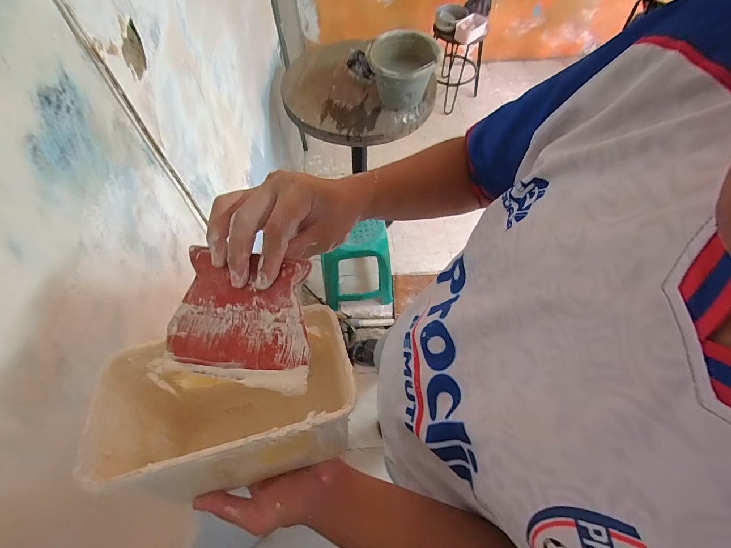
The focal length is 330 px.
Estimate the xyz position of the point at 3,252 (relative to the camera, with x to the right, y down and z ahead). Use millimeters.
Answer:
(-312, -18, 282)

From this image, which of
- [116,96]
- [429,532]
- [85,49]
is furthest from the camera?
[116,96]

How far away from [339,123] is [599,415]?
1117mm

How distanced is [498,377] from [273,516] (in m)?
0.238

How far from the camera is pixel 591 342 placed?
180 millimetres

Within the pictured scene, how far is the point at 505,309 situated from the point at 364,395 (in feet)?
4.328

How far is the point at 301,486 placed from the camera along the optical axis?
316 millimetres

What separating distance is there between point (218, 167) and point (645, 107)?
744 mm

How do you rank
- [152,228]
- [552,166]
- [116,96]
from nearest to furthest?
[552,166] → [116,96] → [152,228]

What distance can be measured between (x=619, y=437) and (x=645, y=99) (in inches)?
7.63

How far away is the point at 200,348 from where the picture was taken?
273 millimetres

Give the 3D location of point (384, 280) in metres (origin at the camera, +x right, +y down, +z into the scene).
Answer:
(0.087, 0.030, 1.507)

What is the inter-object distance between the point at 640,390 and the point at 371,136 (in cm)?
107.8

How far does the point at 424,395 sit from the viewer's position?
1.122 ft

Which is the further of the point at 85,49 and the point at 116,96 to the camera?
the point at 116,96

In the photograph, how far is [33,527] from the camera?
0.291 meters

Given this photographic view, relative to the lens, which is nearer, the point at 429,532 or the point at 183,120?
the point at 429,532

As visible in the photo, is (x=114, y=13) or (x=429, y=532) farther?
(x=114, y=13)

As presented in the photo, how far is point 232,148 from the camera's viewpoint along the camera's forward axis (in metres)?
0.842

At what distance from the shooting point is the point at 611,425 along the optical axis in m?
0.164

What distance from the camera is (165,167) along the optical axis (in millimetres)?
519

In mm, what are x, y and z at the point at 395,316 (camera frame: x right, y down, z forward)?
(146, 210, 1609)

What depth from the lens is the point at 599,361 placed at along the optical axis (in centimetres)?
17.4
